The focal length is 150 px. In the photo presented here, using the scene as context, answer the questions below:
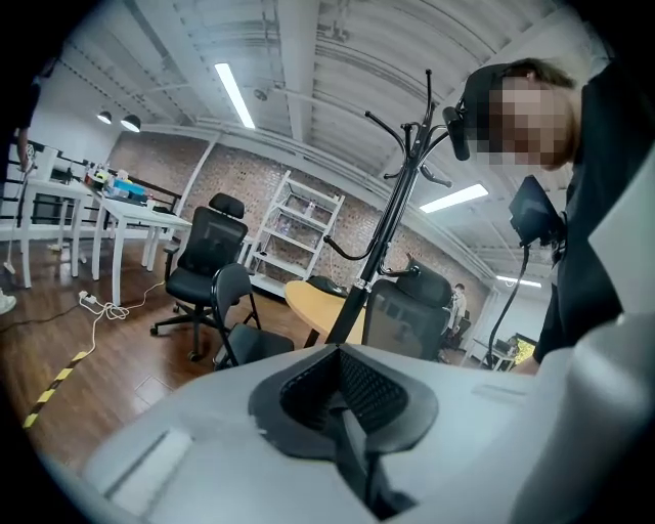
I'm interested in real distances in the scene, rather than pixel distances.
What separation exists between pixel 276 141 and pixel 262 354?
310.7 cm

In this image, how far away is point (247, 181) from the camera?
2529mm

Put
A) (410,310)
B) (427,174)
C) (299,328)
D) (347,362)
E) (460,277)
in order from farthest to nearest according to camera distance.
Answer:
(460,277)
(299,328)
(410,310)
(427,174)
(347,362)

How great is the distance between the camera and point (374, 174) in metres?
2.721

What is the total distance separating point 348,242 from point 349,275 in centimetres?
65.5

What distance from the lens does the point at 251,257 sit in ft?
7.172

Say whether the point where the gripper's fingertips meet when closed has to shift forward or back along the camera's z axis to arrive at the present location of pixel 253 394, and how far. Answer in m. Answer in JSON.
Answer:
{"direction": "back", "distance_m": 0.062}

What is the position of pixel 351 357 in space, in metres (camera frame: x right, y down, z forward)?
(0.012, 0.059, 0.090)

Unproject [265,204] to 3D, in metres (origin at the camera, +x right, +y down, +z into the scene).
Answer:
(-1.240, -1.141, 2.632)

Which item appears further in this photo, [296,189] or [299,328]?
[296,189]

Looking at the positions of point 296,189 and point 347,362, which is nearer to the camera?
point 347,362

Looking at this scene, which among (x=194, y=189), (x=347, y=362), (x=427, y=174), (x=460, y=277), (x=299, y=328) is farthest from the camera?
(x=460, y=277)

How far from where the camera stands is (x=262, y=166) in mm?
2538

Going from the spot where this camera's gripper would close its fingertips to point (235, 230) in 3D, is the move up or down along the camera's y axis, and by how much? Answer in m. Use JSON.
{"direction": "up", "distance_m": 0.378}

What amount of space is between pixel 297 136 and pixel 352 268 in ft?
8.352

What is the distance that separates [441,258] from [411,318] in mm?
3604

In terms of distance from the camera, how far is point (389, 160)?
2.153 metres

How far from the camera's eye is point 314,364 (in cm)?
8.0

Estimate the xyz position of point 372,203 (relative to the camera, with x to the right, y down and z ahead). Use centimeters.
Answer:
(77.4, -123.0, 287.5)

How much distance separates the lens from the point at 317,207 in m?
2.774

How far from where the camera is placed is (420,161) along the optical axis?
36.2 cm

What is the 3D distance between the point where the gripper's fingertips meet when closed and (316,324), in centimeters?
52.8

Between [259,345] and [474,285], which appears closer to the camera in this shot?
[259,345]

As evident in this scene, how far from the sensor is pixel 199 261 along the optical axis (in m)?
1.061

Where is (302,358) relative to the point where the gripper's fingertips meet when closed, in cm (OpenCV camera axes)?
(-2.6, 0.4, -2.4)

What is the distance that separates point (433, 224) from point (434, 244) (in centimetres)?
55.8

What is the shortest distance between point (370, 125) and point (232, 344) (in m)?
2.737
